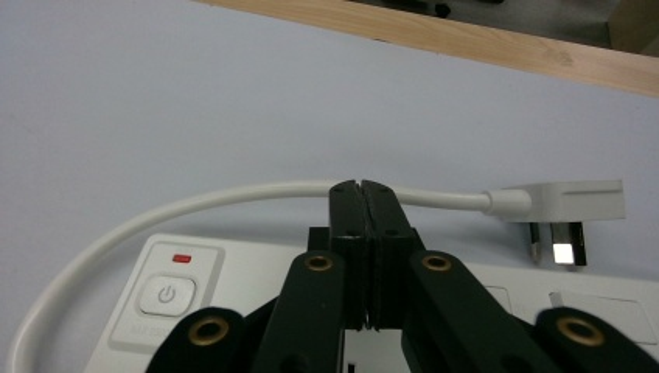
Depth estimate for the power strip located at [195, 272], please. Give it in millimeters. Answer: 122 millimeters
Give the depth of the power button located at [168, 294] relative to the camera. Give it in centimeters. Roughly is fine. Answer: 12 centimeters
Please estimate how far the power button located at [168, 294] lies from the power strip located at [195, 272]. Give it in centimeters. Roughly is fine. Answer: 1 centimeter
